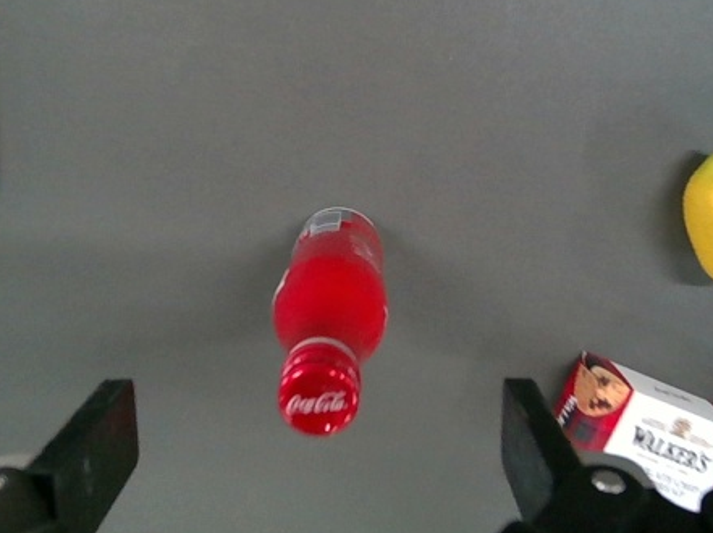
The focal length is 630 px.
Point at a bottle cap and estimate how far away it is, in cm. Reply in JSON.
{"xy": [320, 381], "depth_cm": 21.7}
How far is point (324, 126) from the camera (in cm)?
37.9
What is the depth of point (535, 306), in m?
0.40
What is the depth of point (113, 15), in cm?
36.7
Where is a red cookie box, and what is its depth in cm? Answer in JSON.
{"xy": [694, 446], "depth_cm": 37.4}
